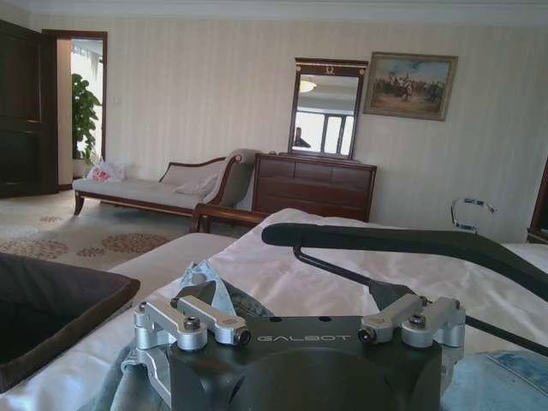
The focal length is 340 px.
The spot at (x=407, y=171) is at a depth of 3403 millimetres.
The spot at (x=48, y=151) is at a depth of 4209 millimetres.
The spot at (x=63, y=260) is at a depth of 2347 millimetres.
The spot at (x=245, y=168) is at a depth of 3329 millimetres.
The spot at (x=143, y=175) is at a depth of 4048 millimetres.
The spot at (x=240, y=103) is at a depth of 3672 millimetres.
